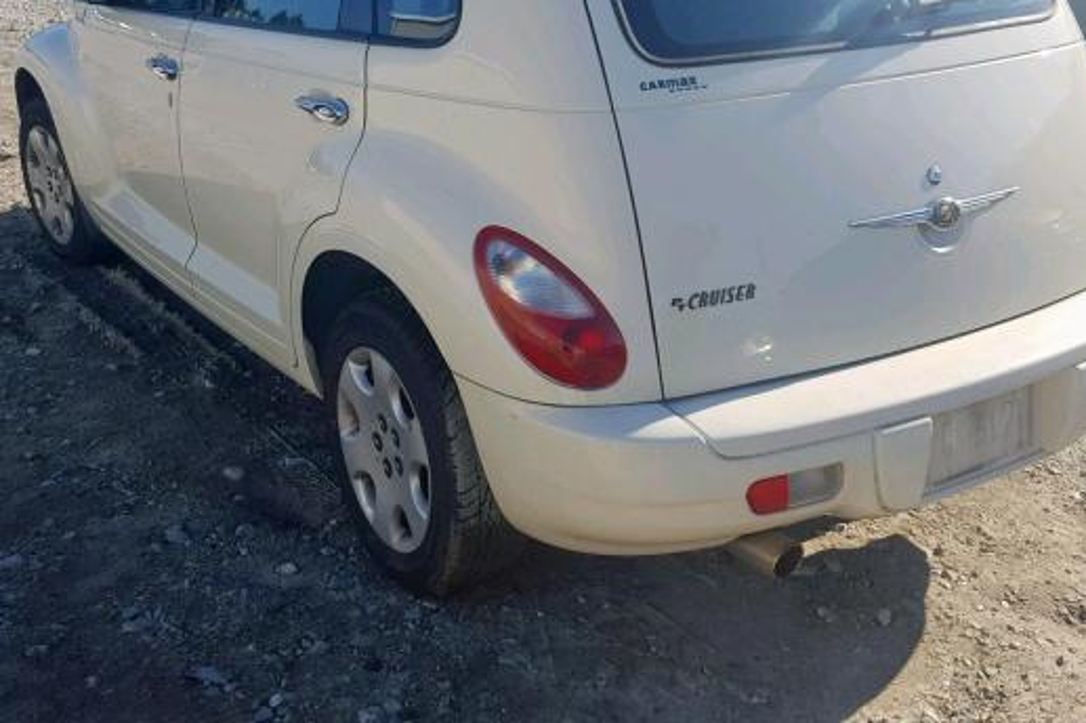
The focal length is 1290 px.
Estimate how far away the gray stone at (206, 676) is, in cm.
294.5
